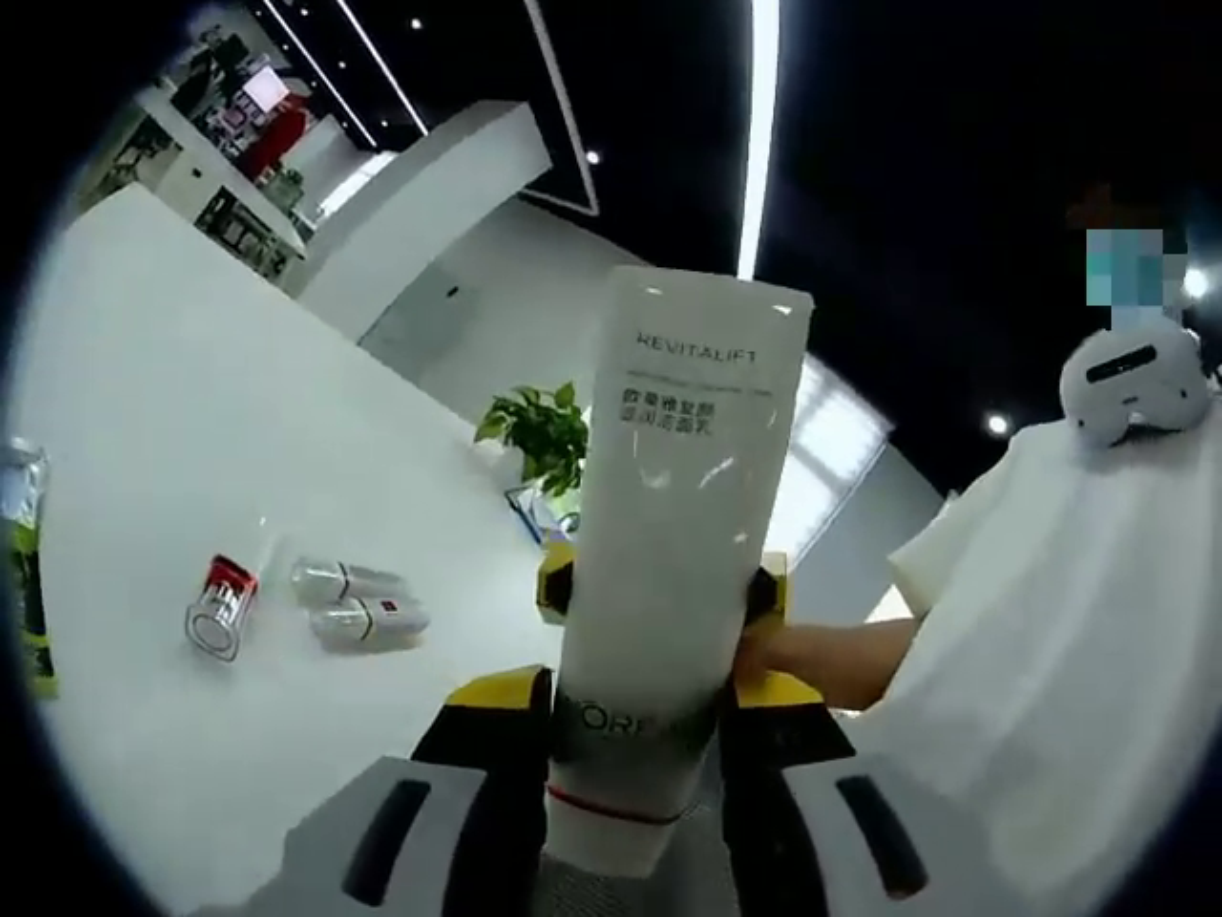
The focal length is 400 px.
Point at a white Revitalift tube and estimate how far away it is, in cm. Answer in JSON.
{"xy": [701, 348], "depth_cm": 7.6}
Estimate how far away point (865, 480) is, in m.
2.72
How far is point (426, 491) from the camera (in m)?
0.66
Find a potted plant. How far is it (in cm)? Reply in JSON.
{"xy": [537, 421], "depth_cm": 115.4}
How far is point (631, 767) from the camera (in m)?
0.08
